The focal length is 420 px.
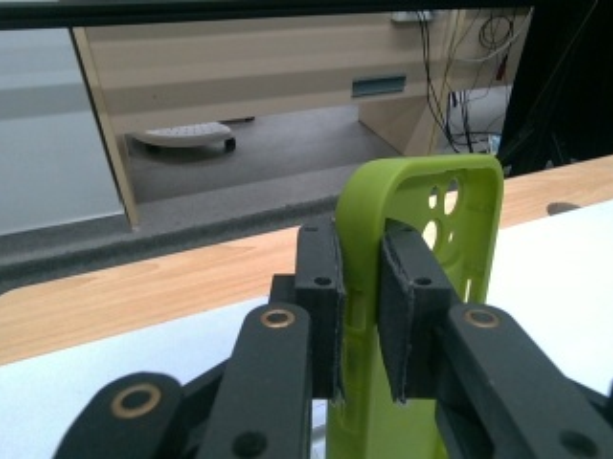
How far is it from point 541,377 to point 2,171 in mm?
1397

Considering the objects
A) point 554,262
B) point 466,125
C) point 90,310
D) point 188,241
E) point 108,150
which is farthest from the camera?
point 466,125

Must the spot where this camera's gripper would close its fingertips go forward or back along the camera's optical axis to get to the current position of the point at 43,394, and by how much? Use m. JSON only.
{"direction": "forward", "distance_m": 0.128}

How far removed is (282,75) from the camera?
1316 mm

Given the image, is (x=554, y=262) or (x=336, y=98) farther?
(x=336, y=98)

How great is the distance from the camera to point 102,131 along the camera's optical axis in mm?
1192

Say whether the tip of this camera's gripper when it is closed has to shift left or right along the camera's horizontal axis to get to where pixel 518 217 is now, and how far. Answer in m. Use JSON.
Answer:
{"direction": "right", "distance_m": 0.214}

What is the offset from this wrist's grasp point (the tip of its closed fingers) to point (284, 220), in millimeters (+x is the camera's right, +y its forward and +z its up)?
(-88, 1342, 38)

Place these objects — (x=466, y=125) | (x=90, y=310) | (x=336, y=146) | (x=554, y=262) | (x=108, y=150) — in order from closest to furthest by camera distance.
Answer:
(x=90, y=310) → (x=554, y=262) → (x=108, y=150) → (x=466, y=125) → (x=336, y=146)

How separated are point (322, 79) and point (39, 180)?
0.911 m

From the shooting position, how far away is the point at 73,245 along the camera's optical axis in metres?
1.312

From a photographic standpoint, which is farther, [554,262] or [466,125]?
[466,125]

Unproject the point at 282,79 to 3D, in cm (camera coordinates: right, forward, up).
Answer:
(-7.6, 132.2, 47.9)

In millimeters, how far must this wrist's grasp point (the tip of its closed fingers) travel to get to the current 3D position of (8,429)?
229

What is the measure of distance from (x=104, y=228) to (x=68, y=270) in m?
0.179

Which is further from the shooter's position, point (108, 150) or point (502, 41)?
point (502, 41)

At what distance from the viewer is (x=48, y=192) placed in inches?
48.24

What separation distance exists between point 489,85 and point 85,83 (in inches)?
55.85

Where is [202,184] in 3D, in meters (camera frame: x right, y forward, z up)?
(-0.406, 1.628, 0.176)

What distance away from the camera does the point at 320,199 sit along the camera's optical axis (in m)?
1.567

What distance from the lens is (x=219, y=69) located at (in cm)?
123.4

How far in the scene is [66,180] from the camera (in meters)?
1.223

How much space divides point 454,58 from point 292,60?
0.621 m

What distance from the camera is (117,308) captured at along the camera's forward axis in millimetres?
322

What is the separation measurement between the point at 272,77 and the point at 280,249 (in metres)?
1.055

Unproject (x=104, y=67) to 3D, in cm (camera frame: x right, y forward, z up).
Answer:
(-54.2, 111.7, 43.5)

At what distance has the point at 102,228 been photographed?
4.464ft
